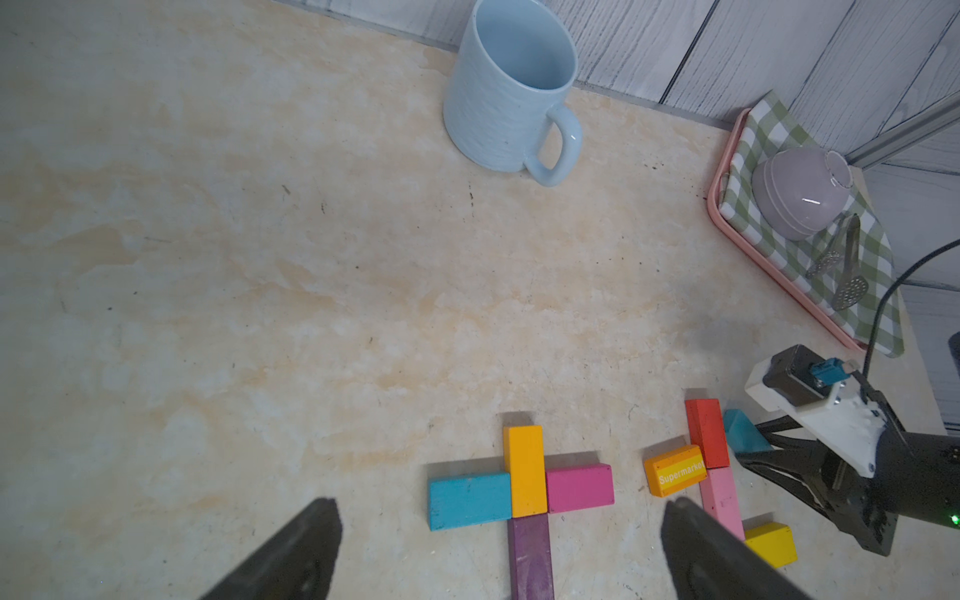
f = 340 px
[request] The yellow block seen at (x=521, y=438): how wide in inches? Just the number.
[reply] 1
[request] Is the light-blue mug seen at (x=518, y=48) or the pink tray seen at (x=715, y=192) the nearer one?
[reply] light-blue mug
